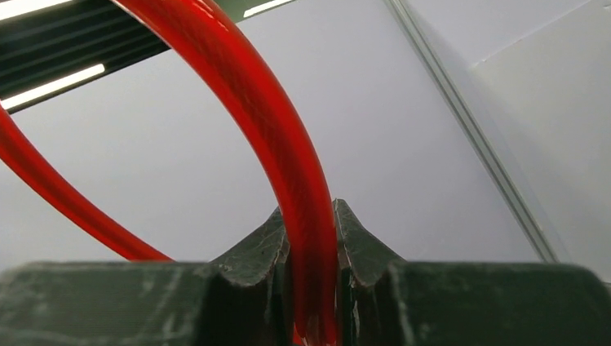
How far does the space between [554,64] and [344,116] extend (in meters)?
0.420

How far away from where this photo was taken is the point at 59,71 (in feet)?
8.592

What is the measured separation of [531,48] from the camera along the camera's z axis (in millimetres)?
666

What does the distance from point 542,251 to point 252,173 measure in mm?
764

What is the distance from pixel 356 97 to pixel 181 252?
18.78 inches

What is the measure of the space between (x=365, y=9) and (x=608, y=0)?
0.474m

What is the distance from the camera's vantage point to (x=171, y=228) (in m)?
0.617

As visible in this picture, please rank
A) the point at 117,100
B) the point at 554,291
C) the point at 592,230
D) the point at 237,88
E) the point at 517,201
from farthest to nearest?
the point at 517,201 > the point at 592,230 > the point at 117,100 > the point at 237,88 > the point at 554,291

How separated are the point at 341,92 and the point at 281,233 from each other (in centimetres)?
70.4

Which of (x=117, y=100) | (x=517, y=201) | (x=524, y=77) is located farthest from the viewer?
(x=517, y=201)

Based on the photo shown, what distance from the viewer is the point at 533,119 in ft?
2.422

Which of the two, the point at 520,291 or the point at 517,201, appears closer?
the point at 520,291

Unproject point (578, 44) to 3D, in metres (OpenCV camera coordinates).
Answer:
(0.489, -0.230, 0.598)

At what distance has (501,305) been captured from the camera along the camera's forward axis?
0.031 m

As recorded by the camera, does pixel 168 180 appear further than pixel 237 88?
Yes

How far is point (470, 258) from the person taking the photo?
810mm

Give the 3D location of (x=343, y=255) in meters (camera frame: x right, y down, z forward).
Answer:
(0.010, 0.021, 0.090)

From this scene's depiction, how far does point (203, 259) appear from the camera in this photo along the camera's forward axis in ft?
2.037

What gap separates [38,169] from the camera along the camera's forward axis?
0.141 m

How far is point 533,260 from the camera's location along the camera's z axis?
873mm

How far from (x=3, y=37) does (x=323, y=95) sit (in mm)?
2638

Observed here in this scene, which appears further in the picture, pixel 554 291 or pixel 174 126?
pixel 174 126

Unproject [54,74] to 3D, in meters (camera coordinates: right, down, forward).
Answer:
(-1.810, -0.710, 2.600)
